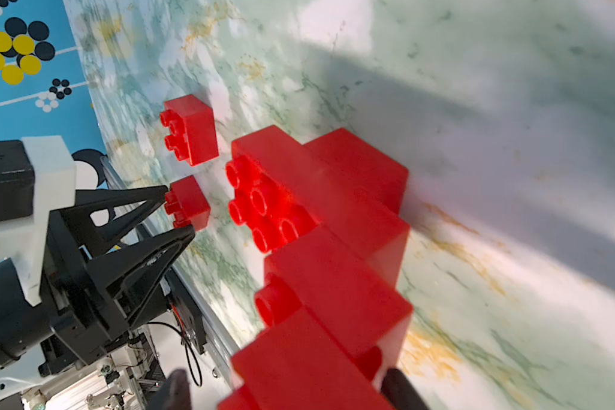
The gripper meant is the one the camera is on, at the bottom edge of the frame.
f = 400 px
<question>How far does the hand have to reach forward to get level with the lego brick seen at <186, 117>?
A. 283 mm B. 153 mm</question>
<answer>B.</answer>
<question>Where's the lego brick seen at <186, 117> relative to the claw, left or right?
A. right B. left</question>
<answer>B.</answer>
